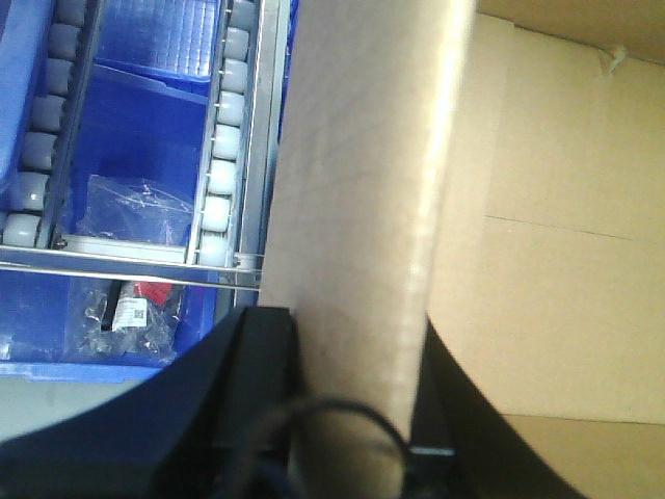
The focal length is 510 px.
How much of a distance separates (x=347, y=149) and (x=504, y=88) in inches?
11.13

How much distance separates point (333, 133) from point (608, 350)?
0.333m

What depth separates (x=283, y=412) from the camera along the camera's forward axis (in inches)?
3.29

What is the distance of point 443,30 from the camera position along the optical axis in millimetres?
75

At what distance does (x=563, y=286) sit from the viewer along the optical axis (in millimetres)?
349

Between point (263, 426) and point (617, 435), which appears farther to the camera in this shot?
point (617, 435)

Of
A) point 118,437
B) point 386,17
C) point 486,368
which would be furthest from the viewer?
point 486,368

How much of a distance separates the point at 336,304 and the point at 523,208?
0.288m

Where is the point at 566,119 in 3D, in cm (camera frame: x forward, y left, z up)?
(35.3, -16.7, 7.3)

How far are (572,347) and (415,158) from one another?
328 mm

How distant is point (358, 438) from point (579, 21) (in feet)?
1.096

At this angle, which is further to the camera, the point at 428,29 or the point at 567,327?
the point at 567,327

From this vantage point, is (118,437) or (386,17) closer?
(118,437)

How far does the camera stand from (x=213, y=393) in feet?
0.263

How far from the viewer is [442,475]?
2.85 inches

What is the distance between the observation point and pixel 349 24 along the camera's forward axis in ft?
0.348

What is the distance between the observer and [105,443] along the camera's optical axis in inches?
2.40

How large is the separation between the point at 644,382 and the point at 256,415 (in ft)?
1.242

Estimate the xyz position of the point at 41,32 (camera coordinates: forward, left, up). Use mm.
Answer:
(374, 202, 140)

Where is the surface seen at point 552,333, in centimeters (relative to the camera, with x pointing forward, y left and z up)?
(34.6, -15.4, -7.1)

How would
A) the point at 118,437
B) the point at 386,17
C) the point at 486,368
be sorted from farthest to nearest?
the point at 486,368 > the point at 386,17 > the point at 118,437

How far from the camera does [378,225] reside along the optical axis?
80 millimetres

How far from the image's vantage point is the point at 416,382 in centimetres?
7.8
